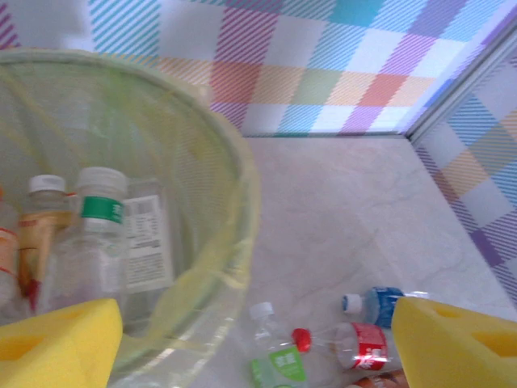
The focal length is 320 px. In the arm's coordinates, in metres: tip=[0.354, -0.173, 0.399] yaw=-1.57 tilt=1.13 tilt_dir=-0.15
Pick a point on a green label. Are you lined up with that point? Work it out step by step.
Green label: at (101, 208)
Spot straight below the gripper: (200, 368)
Offset right in the image ≈ -0.086 m
Offset up in the image ≈ 0.123 m
Image right, in the arm's axes = (cos(yaw), sin(yaw)) = (cos(-1.57), sin(-1.57)) = (0.001, -1.000)
Image up, in the arm's axes = (-sin(yaw), cos(yaw)) = (1.000, 0.001)
Move = offset right × image right + offset up × image up = -0.086 × (0.001, -1.000) + 0.123 × (1.000, 0.001) = (0.123, 0.086) m
New position = tip + move = (0.354, -0.173) + (0.123, 0.086) = (0.477, -0.087) m
Length of the move = √(0.123² + 0.086²) = 0.150 m
Lined up (within 0.02 m)? 0.150 ≥ 0.02, so no
